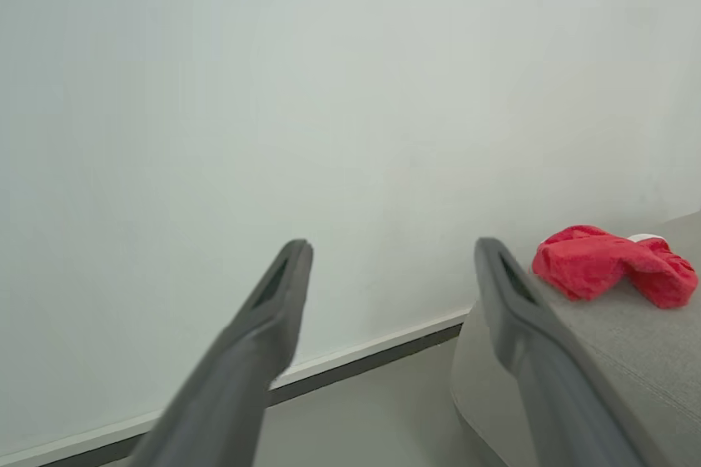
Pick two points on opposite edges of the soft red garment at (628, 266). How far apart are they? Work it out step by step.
Real size ≈ 19.5 cm
Endpoints: (534, 258), (695, 273)
Size in the image = √((695 − 534)² + (273 − 258)²) = 162 px
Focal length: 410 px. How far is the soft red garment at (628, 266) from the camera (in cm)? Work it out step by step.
Depth = focal length × real size / size in the image = 410 × 19.5 / 162 = 49.4 cm
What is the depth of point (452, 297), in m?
0.912
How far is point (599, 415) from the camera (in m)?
0.060
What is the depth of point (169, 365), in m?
0.605
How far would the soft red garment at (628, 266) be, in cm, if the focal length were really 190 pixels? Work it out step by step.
Depth = focal length × real size / size in the image = 190 × 19.5 / 162 = 22.9 cm
